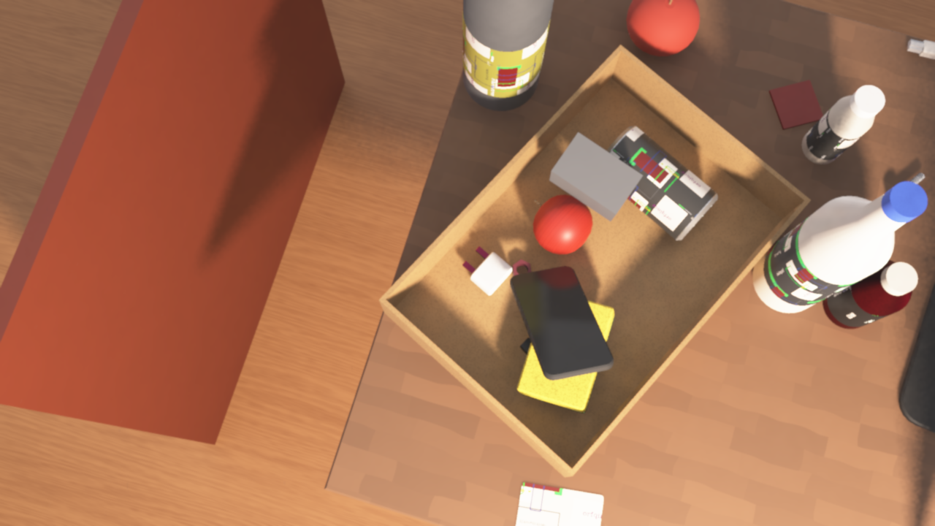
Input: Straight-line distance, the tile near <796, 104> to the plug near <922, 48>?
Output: About 16.4cm
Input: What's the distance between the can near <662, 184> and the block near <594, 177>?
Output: About 9.0cm
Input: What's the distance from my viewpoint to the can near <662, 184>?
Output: About 103.1cm
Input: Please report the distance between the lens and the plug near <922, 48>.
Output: About 113.0cm
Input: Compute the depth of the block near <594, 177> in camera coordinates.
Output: About 98.5cm
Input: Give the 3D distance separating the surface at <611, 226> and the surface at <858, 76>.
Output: About 34.5cm
